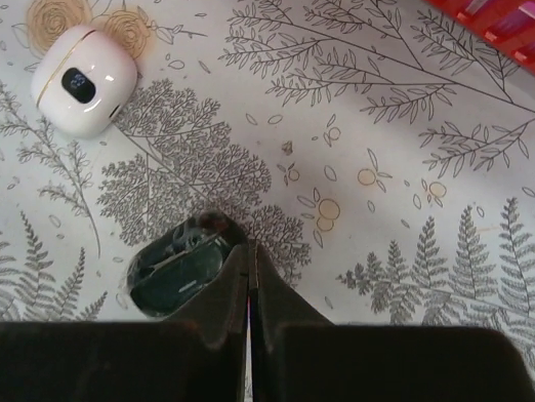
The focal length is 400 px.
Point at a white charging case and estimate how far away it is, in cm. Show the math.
Position in the image: (85, 77)
Endpoints: (50, 121), (115, 42)
Span in pixels = √((115 - 50)² + (121 - 42)²) = 102 px
Real span ≈ 5.2 cm
Depth = focal length · real span / span in pixels = 400 · 5.2 / 102 = 20.4 cm
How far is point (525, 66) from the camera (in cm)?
16.8
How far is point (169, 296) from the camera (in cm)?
19.3
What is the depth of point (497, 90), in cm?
18.5
